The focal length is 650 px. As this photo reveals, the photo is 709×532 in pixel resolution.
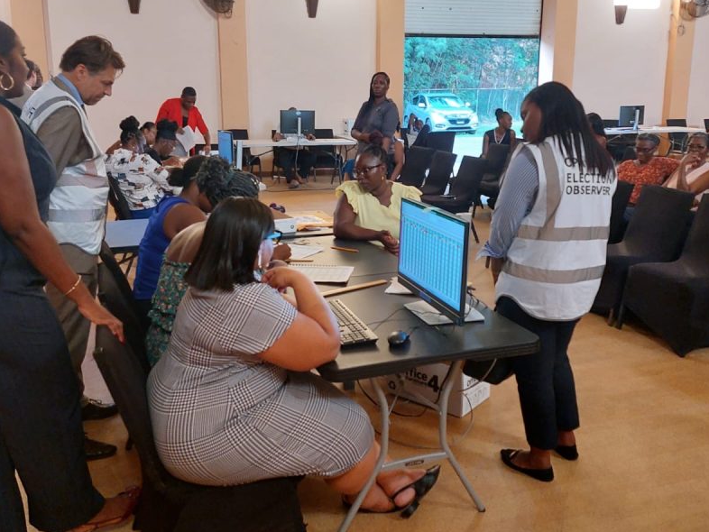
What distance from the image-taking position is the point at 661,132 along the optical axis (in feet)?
33.7

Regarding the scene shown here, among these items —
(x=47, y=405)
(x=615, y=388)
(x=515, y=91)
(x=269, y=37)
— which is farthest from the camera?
(x=515, y=91)

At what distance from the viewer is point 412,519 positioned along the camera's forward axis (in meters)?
2.17

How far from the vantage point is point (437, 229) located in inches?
79.9

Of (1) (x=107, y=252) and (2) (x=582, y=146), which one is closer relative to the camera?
(2) (x=582, y=146)

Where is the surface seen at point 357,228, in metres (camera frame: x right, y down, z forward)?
(0.01, -0.18, 3.10)

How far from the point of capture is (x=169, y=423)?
1.69 metres

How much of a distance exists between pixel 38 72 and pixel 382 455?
250 cm

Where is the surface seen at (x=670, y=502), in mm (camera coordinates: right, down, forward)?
(1067, 797, 2276)

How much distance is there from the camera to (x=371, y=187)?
10.4ft

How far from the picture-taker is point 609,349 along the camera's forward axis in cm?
358

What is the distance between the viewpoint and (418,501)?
7.28 ft

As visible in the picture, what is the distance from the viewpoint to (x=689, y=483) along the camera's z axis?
2.38m

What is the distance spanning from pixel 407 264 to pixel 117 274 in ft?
3.44

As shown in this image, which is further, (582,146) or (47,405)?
(582,146)

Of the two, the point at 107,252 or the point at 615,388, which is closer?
the point at 107,252

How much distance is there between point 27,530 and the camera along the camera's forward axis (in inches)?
81.1

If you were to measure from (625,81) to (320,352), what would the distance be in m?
10.7

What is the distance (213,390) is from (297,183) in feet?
23.6

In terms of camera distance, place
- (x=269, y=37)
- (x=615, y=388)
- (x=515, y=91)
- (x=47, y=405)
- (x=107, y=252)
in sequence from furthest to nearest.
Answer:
1. (x=515, y=91)
2. (x=269, y=37)
3. (x=615, y=388)
4. (x=107, y=252)
5. (x=47, y=405)

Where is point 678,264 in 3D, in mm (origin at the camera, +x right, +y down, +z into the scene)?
(1833, -12, 3739)

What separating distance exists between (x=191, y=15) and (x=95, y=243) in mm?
7361

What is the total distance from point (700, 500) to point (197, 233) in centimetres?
191
